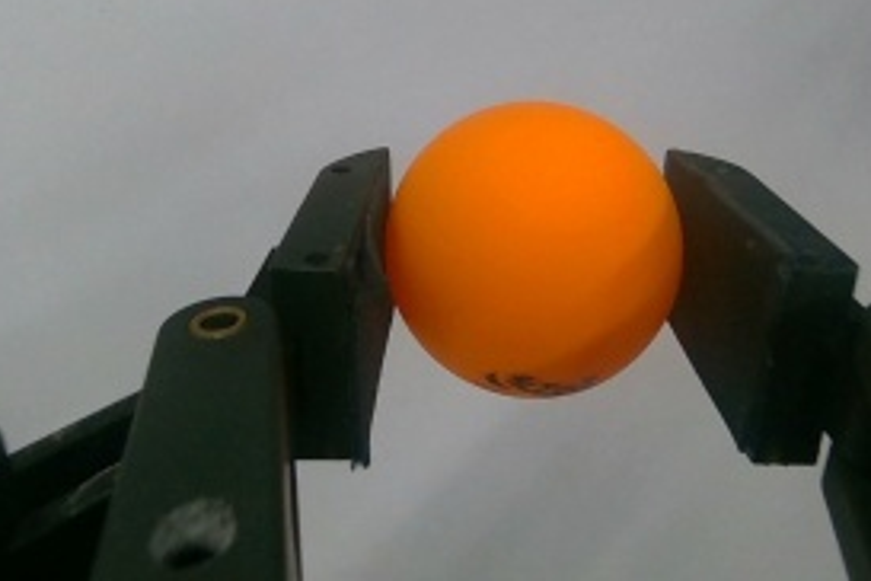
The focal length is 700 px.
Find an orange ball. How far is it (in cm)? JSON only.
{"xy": [534, 228], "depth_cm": 8.0}
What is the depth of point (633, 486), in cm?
19.3
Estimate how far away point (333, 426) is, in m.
0.078
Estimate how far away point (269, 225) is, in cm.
22.1
